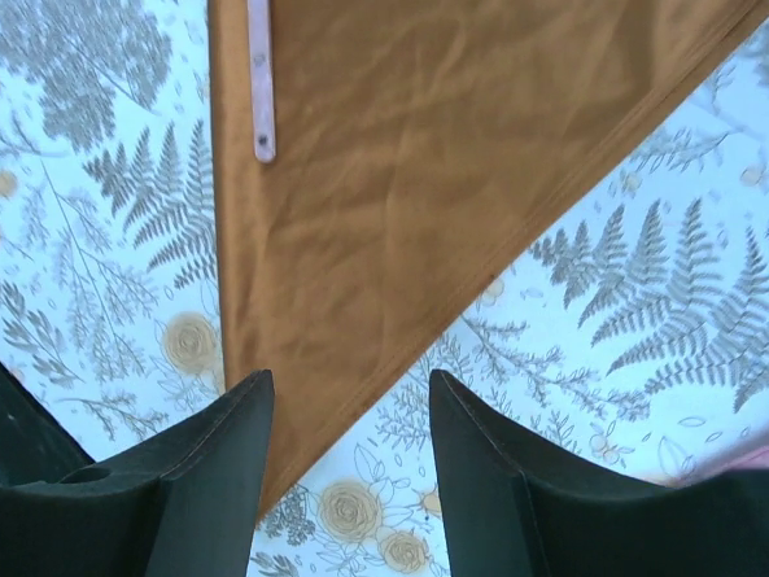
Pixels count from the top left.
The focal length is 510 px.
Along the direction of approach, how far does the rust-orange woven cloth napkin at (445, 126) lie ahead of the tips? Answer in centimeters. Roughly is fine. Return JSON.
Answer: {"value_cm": 18}
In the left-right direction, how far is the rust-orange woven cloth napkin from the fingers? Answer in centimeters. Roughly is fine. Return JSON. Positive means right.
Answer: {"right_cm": 5}
